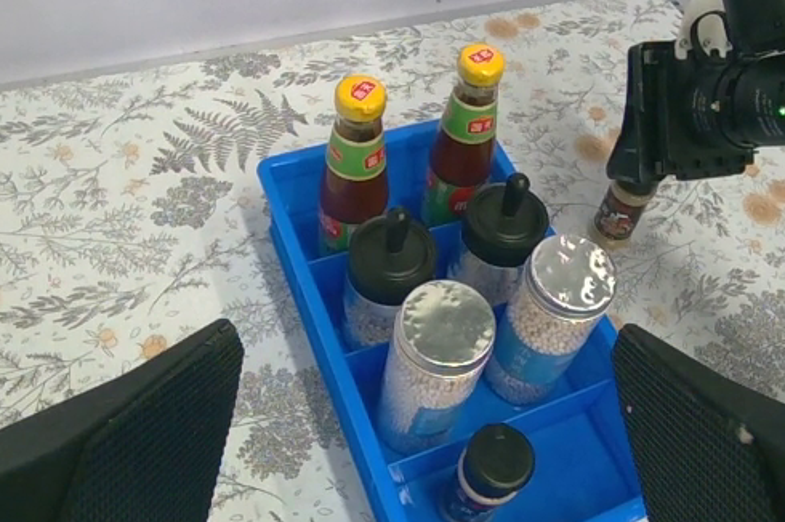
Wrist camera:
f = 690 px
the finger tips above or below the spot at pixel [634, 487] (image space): Above
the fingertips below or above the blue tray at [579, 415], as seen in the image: Above
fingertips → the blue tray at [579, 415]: 418 mm
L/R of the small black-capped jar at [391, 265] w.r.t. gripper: Left
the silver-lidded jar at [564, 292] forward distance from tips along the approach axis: 167 mm
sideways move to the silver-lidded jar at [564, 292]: Right: 78 mm
